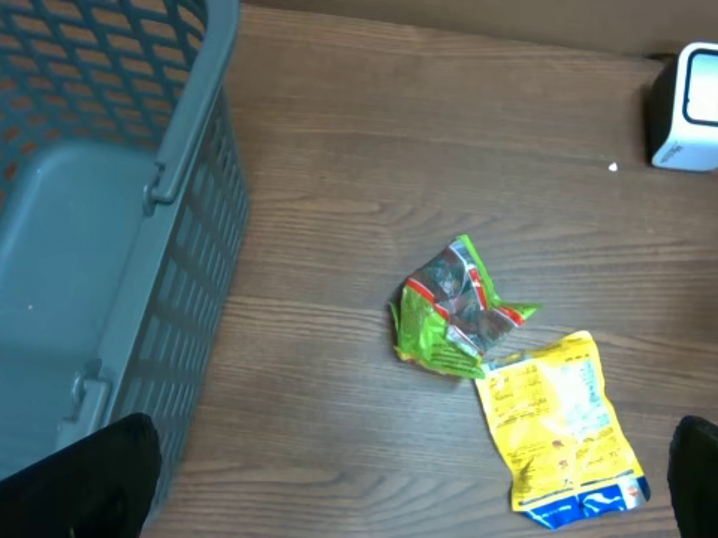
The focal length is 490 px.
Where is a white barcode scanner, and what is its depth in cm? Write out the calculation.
Location: (699, 99)
Opposite edges: (691, 171), (705, 43)
Size in the image = √((705 - 691)² + (171 - 43)²) = 129 px
Actual size ≈ 14.3 cm
Distance from the camera = focal length · actual size / size in the image = 490 · 14.3 / 129 = 54.3 cm
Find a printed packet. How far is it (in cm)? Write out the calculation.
Location: (563, 446)
Opposite edges: (502, 457), (615, 417)
Size in the image = √((615 - 502)² + (457 - 417)²) = 120 px
Actual size ≈ 12.4 cm
Distance from the camera = focal length · actual size / size in the image = 490 · 12.4 / 120 = 50.6 cm
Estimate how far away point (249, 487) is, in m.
0.460
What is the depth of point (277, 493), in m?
0.461
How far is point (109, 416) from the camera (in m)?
0.212
